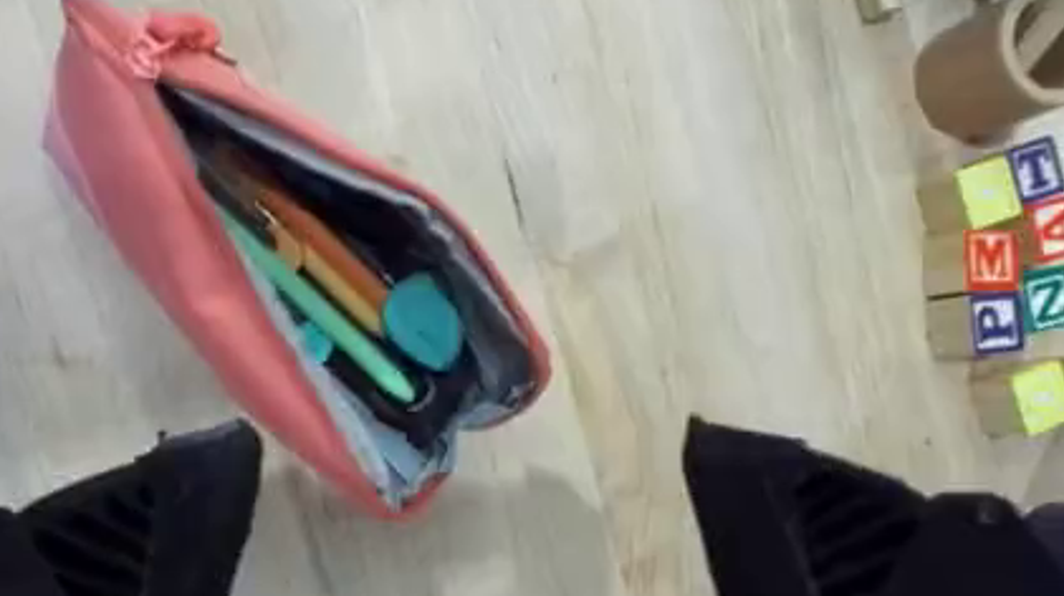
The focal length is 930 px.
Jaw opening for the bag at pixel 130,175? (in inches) Approx. 3.5 in
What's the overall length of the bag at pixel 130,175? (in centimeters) Approx. 21.0 cm
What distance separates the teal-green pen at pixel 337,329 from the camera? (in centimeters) Approx. 37.3 cm
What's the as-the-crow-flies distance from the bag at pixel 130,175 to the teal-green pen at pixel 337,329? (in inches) Approx. 3.8 in
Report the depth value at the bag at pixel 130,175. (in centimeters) Approx. 32.4 cm
